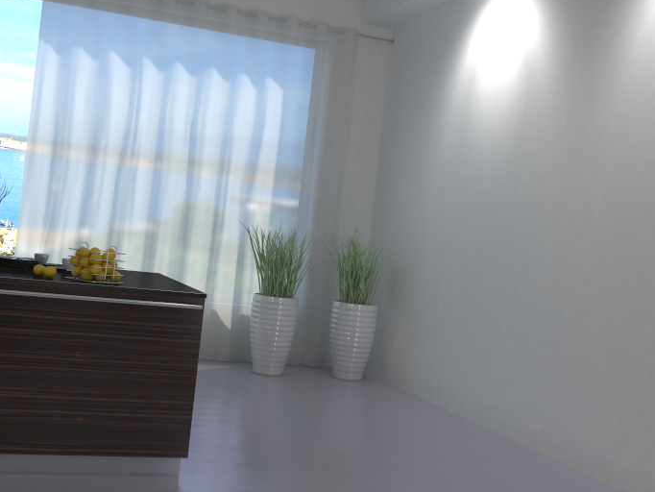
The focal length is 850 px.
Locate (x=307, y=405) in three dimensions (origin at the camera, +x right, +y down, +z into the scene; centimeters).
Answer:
(-14, 111, 601)

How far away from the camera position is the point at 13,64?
6.94 metres

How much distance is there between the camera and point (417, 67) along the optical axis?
7436 millimetres

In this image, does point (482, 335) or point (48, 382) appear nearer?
point (48, 382)

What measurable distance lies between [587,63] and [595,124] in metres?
0.41

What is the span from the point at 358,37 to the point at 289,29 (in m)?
0.73

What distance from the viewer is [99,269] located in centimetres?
385

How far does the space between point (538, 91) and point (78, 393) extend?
361cm

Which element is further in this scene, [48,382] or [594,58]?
[594,58]

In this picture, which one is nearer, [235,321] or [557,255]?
[557,255]

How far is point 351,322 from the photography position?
719cm

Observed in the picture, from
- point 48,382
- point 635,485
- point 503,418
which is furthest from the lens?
point 503,418

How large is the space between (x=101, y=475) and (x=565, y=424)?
2770 millimetres

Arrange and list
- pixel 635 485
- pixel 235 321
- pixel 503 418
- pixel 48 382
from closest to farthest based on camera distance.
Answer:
pixel 48 382 → pixel 635 485 → pixel 503 418 → pixel 235 321

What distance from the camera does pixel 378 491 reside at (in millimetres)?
4112

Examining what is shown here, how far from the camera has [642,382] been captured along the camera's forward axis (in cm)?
461

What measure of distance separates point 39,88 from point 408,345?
3704 mm

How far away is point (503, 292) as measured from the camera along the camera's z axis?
589 centimetres

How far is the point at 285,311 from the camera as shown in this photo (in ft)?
22.9

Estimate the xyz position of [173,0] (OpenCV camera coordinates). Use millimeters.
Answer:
(-1320, -2104, 7172)

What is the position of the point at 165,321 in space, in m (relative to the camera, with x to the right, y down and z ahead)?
(-0.74, 0.34, 3.87)

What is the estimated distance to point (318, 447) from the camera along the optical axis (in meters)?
4.83

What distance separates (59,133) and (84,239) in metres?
0.91
